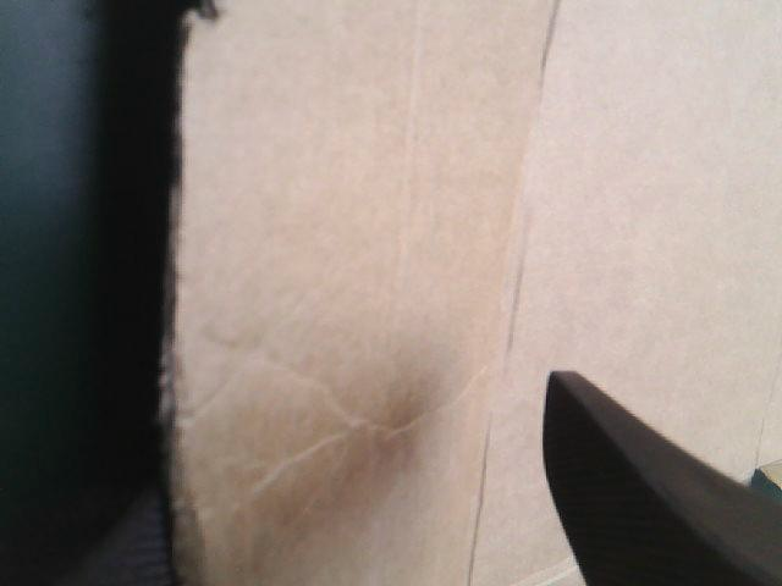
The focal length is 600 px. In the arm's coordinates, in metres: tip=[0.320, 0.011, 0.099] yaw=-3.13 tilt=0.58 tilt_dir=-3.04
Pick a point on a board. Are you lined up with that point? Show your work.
Board: at (635, 184)
Going straight down, the gripper lands at: (347, 383)
Offset right in the image ≈ 0.100 m
Offset up in the image ≈ 0.033 m
Image right, in the arm's axes = (cos(yaw), sin(yaw)) = (cos(-3.13), sin(-3.13)) = (-1.000, -0.012)
Image up, in the arm's axes = (-sin(yaw), cos(yaw)) = (0.012, -1.000)
Move = offset right * image right + offset up * image up = 0.100 * (-1.000, -0.012) + 0.033 * (0.012, -1.000) = (-0.100, -0.034) m
Target = tip + move = (0.320, 0.011) + (-0.100, -0.034) = (0.220, -0.023) m
Distance to move = sqrt((-0.100)^2 + (-0.034)^2) = 0.106 m
Lined up (within 0.02 m)? 0.106 >= 0.02, so no
